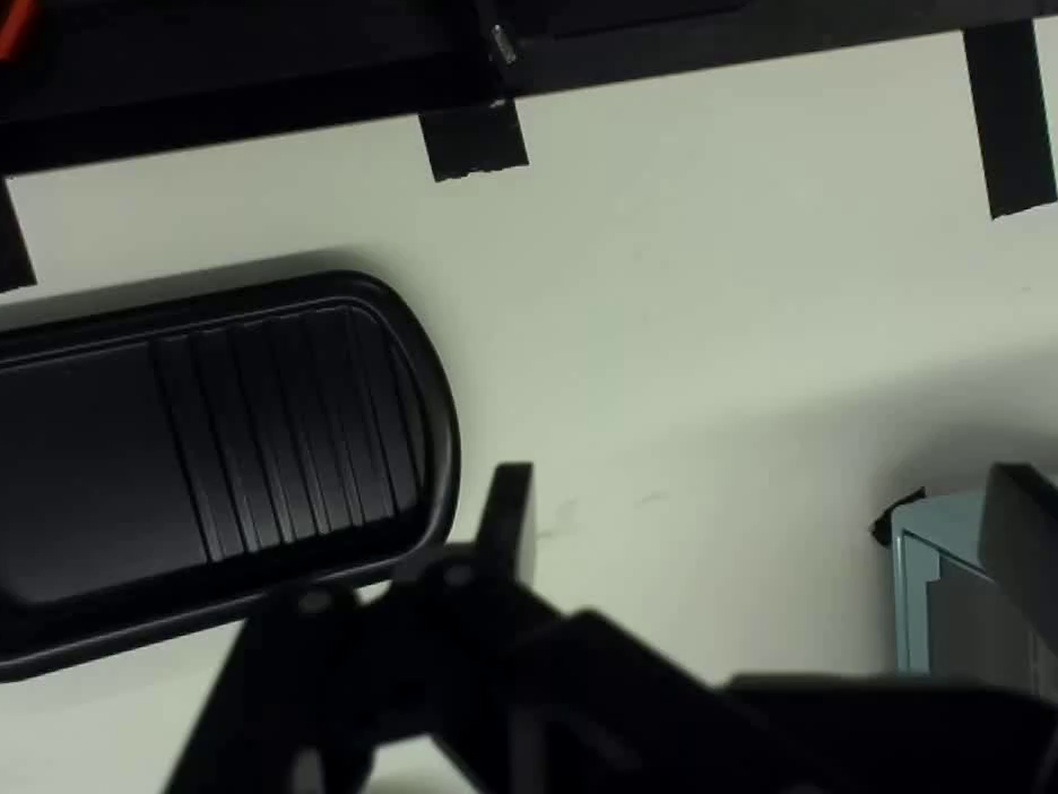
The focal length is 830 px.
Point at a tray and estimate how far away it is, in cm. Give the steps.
Location: (165, 454)
Edge pixels: (127, 310), (185, 633)
Apparent size = sqrt((185 - 127)**2 + (633 - 310)**2) = 328 px
Physical size ~ 15.5 cm
Distance = focal length * physical size / apparent size = 830 * 15.5 / 328 = 39.2 cm
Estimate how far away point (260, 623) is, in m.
0.10
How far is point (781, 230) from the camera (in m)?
0.47
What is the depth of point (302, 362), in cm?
41.2
